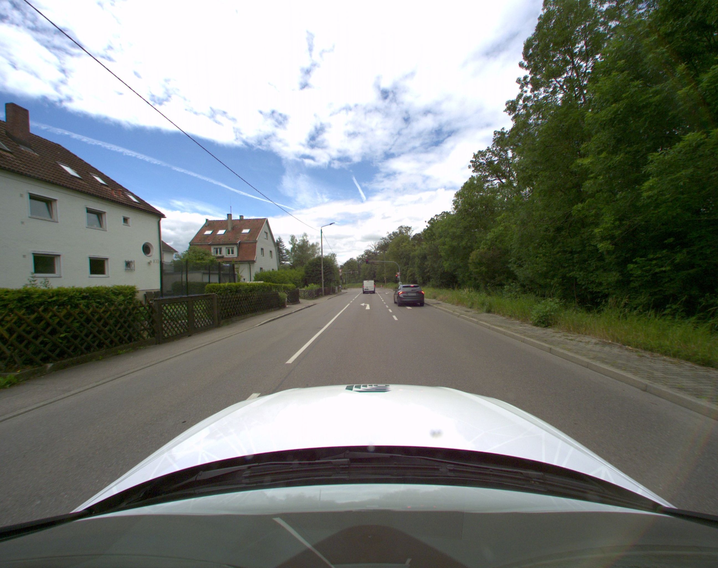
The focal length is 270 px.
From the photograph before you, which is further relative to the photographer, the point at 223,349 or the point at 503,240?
the point at 503,240

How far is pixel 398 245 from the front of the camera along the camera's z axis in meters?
69.8

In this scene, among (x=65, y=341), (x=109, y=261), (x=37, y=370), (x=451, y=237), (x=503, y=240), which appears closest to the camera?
(x=37, y=370)

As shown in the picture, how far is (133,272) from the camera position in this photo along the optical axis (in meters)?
18.5

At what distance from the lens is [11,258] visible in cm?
1216

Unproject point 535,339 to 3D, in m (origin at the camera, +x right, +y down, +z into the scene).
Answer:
(4.13, 1.34, 6.46)

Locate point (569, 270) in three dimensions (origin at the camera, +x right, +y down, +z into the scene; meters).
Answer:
(9.95, -0.58, 12.98)

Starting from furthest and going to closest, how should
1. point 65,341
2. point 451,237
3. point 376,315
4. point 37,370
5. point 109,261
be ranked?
point 451,237 > point 109,261 > point 376,315 > point 65,341 > point 37,370

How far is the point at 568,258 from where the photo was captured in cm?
1532

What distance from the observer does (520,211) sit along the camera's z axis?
12.4m

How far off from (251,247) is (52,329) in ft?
115

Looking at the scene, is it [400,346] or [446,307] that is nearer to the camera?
[400,346]

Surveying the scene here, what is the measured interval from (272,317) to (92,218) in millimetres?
14827

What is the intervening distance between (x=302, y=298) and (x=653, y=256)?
2562cm

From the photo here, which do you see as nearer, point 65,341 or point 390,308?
point 65,341

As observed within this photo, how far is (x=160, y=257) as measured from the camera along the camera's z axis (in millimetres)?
20873

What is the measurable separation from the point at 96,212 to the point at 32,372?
16328 mm

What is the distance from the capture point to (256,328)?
1052cm

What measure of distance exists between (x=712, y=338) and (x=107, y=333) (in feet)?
39.5

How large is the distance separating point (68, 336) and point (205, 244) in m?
37.4

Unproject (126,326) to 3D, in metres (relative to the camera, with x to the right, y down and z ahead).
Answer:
(-6.28, 1.13, 7.09)

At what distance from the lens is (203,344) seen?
7510 millimetres

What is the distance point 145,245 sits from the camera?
64.6ft
